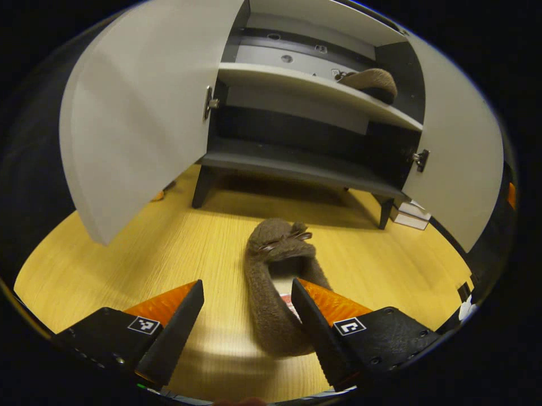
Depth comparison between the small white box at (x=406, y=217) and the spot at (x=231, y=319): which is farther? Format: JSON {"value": "small white box at (x=406, y=217)"}
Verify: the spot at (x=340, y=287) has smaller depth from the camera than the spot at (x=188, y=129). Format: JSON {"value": false}
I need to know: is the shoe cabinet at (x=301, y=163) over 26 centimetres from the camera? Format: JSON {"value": true}
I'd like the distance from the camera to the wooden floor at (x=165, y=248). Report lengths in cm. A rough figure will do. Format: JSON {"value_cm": 25}
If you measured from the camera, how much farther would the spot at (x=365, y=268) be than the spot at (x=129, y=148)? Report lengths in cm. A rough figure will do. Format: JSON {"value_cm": 19}
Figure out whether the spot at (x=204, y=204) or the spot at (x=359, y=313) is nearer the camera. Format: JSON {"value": "spot at (x=359, y=313)"}
